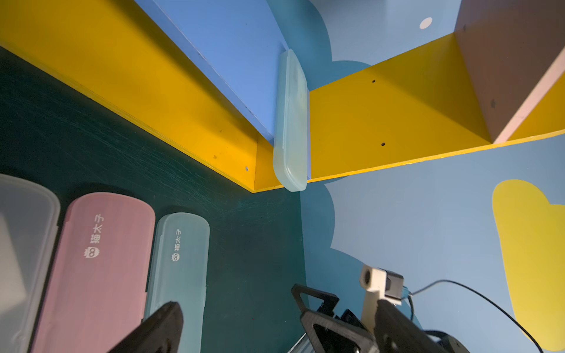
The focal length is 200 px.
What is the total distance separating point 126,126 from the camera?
0.241 m

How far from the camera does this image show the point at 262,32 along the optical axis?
10.63 inches

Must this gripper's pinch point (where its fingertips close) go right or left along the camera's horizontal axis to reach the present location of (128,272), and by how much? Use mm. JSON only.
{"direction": "left", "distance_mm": 160}

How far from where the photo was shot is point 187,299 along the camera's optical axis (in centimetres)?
26.9

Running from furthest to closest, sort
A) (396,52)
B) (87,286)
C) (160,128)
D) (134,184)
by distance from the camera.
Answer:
(396,52) → (160,128) → (134,184) → (87,286)

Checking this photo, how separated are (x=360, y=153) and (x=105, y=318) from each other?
0.388 meters

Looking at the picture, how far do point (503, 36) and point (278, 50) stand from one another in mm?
263

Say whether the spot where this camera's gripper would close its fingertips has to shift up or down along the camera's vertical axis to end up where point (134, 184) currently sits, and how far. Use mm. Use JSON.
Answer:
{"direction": "up", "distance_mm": 60}

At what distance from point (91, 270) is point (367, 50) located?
2.254ft

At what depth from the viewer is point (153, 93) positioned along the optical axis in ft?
0.870

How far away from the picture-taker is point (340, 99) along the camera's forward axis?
395mm

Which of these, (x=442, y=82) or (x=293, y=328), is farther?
(x=293, y=328)

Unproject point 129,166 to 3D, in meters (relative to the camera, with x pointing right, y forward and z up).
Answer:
(-0.180, 0.238, 0.030)

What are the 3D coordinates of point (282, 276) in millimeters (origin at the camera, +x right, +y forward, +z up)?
(12, 536, -212)

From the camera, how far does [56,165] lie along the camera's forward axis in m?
0.184

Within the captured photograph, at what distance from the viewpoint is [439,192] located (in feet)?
1.855

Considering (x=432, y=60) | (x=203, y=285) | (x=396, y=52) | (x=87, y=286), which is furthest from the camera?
(x=396, y=52)

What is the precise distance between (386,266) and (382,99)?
472mm

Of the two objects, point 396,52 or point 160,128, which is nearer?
point 160,128

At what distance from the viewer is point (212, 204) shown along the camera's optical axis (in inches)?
13.60

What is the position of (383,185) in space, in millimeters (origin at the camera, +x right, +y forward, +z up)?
(339, 639, 20)

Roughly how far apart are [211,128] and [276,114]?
0.136m

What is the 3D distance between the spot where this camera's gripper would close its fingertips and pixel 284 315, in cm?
48.9

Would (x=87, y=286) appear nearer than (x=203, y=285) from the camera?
Yes

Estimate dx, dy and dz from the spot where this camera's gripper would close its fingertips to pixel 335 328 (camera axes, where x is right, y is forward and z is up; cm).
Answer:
(6.7, 13.8, -9.9)

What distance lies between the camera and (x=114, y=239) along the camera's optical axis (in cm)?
20.4

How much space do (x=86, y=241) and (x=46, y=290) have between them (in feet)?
0.137
